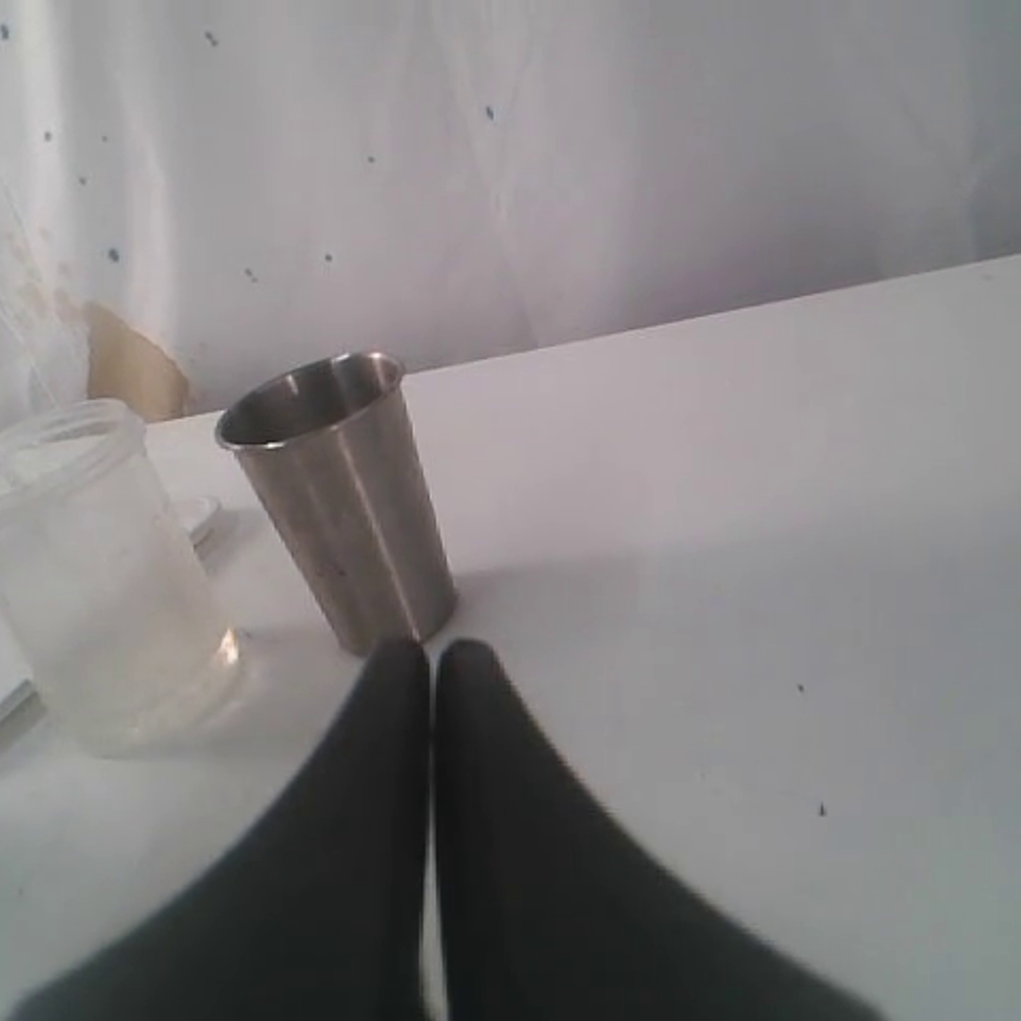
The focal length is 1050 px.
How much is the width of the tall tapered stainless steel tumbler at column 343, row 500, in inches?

2.7 in

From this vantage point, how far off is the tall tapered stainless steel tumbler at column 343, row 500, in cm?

43.6 cm

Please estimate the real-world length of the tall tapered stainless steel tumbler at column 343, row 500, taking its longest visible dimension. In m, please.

0.136 m

